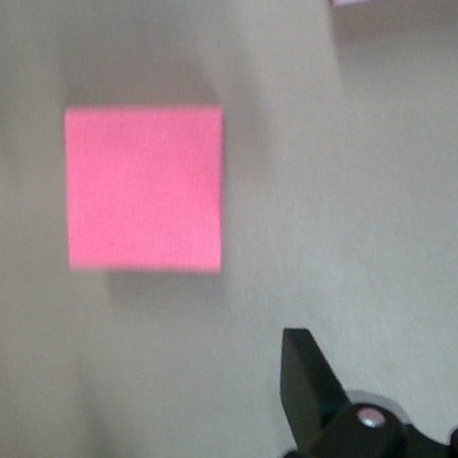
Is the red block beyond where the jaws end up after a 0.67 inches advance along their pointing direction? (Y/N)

Y

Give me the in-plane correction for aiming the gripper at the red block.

right: 0.2 inches and up: 1.8 inches

